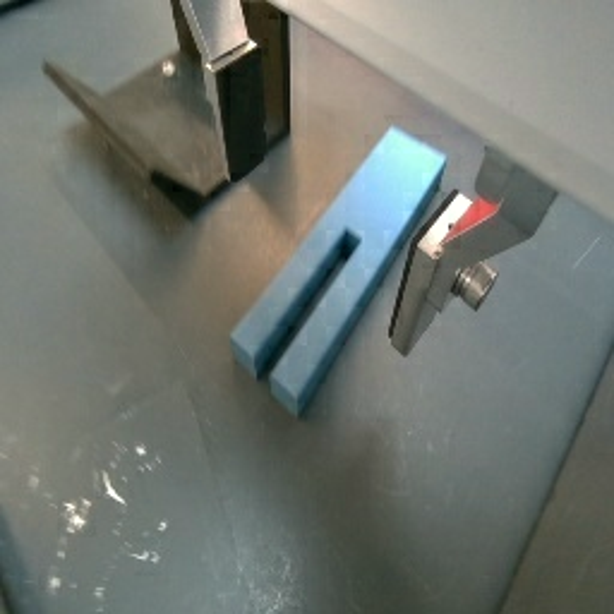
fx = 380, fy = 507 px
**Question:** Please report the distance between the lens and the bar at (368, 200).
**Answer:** Maybe 21.0 cm.

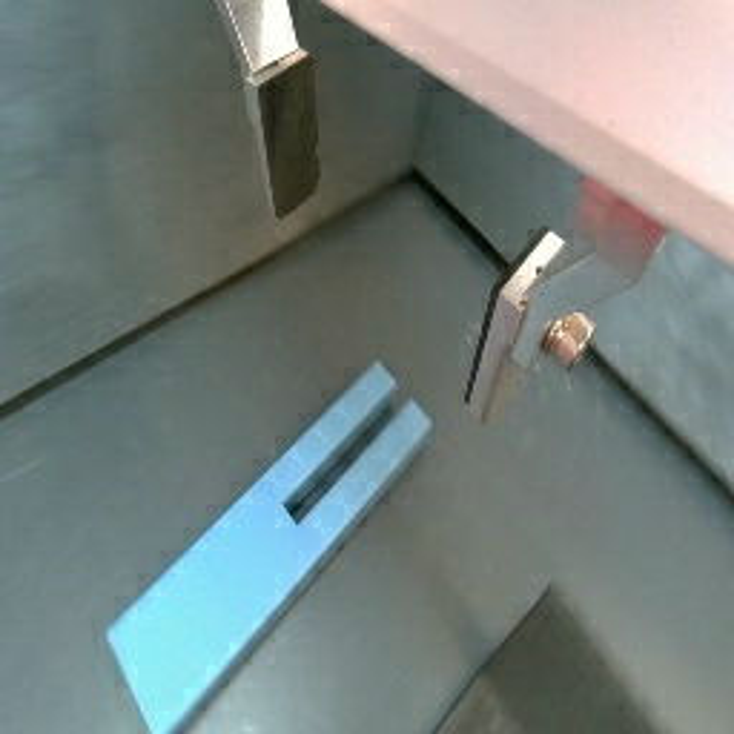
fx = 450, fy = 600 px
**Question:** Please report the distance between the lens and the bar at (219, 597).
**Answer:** Maybe 17.9 cm.

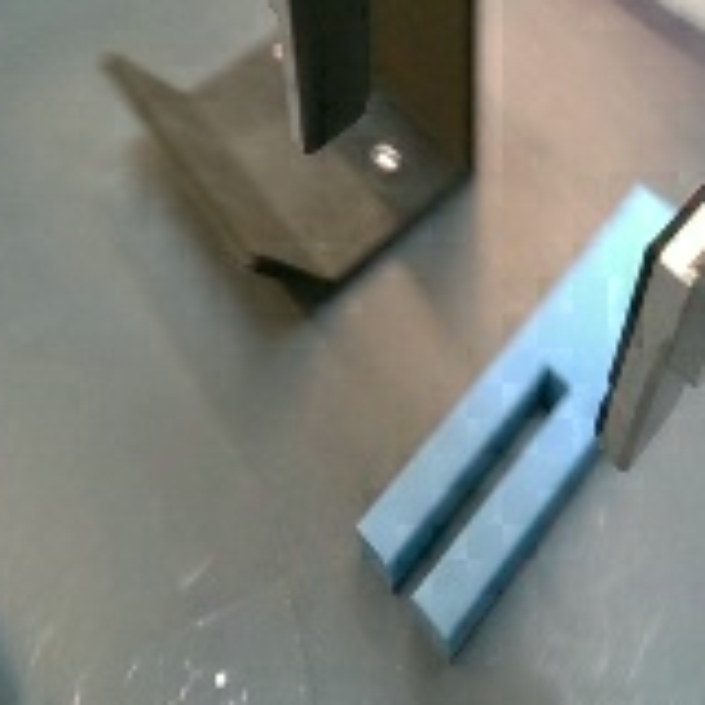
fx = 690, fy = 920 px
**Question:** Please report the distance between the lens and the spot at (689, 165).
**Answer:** Maybe 28.4 cm.

